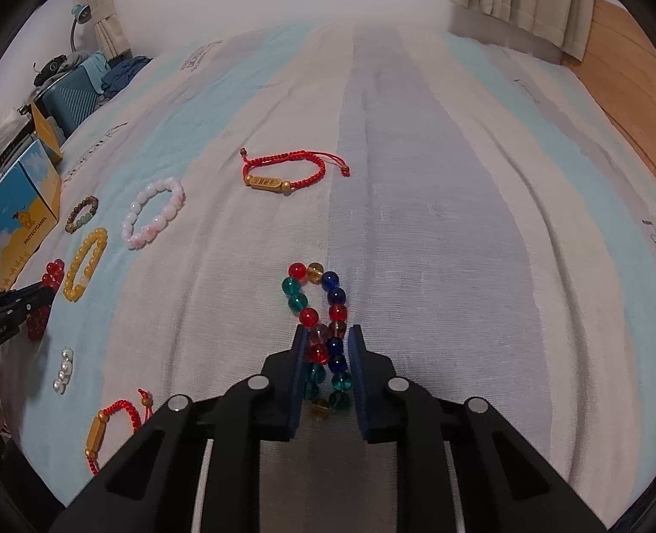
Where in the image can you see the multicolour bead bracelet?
(324,328)

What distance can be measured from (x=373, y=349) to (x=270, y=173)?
0.158 m

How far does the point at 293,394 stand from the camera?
76 mm

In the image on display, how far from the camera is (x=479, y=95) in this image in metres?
0.346

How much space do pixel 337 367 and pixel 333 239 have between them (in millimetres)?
79

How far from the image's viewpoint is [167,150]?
0.870ft

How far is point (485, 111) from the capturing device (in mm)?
299

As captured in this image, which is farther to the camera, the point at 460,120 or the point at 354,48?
the point at 354,48

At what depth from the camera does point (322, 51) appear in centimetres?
49.5

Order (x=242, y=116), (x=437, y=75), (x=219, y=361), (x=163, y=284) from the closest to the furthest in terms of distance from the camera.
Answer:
1. (x=219, y=361)
2. (x=163, y=284)
3. (x=242, y=116)
4. (x=437, y=75)

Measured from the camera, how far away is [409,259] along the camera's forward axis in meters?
0.154

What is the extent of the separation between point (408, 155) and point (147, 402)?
27.2 centimetres

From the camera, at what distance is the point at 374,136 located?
237mm

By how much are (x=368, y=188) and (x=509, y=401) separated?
0.560ft

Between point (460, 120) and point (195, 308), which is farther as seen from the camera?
point (460, 120)

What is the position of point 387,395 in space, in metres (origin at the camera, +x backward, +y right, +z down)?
(-0.073, 0.018, 0.040)

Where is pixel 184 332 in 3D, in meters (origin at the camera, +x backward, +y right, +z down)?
(-0.135, -0.085, 0.038)

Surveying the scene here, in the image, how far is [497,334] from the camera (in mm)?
125
